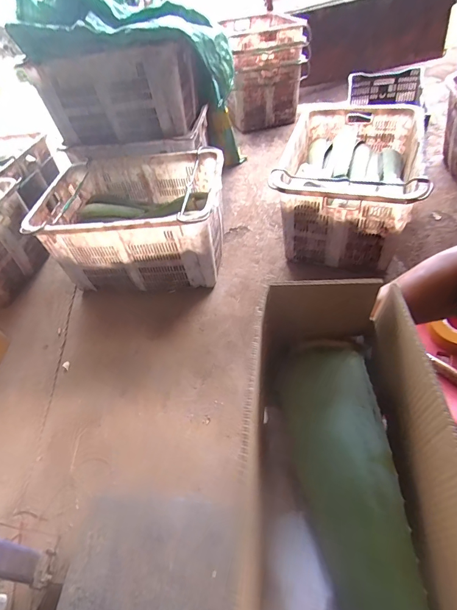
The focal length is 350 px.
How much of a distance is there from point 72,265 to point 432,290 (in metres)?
1.247

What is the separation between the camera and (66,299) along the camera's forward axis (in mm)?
1451

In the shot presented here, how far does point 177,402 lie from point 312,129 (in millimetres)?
1410

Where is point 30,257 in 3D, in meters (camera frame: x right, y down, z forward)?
(-0.869, -0.207, 1.527)

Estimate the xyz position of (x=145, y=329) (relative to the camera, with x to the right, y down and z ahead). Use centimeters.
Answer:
(-32.1, 9.5, 134.1)

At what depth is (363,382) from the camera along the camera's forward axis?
16.14 inches

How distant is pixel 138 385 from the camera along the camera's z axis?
1178 mm

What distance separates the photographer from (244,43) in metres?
2.194

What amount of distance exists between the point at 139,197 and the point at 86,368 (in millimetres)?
829

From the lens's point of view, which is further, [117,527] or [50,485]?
[50,485]

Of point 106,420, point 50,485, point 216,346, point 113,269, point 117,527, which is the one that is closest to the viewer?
point 117,527

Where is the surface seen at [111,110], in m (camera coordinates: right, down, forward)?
(-0.512, -0.854, 1.525)

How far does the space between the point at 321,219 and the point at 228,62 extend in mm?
971

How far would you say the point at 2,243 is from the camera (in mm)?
1439

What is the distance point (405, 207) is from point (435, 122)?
4.990 feet

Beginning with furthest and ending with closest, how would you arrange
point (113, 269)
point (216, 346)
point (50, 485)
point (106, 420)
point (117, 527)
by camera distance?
point (113, 269) → point (216, 346) → point (106, 420) → point (50, 485) → point (117, 527)

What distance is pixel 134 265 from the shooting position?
130.5 cm

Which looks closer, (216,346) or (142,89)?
(216,346)

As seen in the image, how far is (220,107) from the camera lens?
1.772m

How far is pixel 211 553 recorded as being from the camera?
735 mm

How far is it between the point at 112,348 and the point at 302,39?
236.2 cm

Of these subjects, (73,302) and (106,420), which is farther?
(73,302)

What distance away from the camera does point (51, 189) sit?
1.450 m
